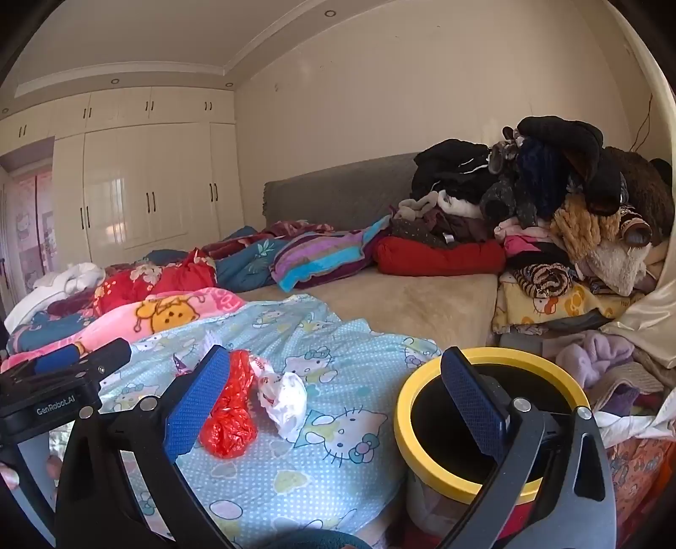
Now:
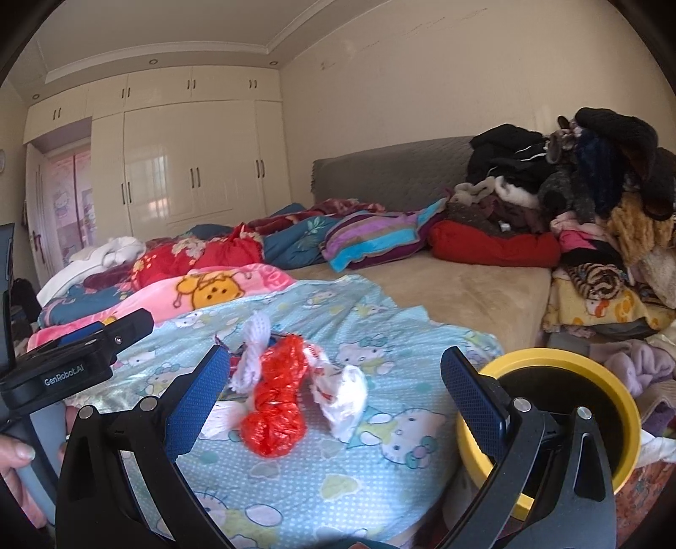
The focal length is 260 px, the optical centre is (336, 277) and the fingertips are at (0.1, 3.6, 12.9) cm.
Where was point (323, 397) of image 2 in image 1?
[267, 402]
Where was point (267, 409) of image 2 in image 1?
[220, 414]
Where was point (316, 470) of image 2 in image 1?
[268, 467]
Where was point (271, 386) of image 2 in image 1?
[223, 395]
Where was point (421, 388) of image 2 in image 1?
[361, 392]
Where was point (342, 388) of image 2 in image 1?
[283, 393]
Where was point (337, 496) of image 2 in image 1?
[289, 490]
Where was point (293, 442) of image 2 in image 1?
[246, 444]
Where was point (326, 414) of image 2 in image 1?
[271, 416]
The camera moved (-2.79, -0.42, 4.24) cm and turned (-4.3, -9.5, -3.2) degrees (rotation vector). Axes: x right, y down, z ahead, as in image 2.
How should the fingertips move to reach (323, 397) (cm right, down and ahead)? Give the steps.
Match in image 1: (267, 402)
Lens distortion: too large to triangulate
Depth by eye ≈ 26.8 cm
Right of the camera ≈ -1.5 cm
Down from the camera ≈ 13.4 cm
From the fingertips = (right, down, depth) - fingertips = (-1.5, 13.4, 26.8) - (0.1, 3.6, 12.9) = (-1.6, 9.8, 13.9) cm
If I closed now, would that point be between the fingertips? no
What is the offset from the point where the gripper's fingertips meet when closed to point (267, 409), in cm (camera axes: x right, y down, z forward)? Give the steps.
Match in image 1: (220, 414)
Lens distortion: too large to triangulate
Depth by eye ≈ 24.9 cm
Right of the camera ≈ -7.5 cm
Down from the camera ≈ 14.3 cm
From the fingertips = (right, down, depth) - fingertips = (-7.5, 14.3, 24.9) - (0.1, 3.6, 12.9) = (-7.6, 10.7, 12.0) cm
If I closed now, would that point be between the fingertips? no
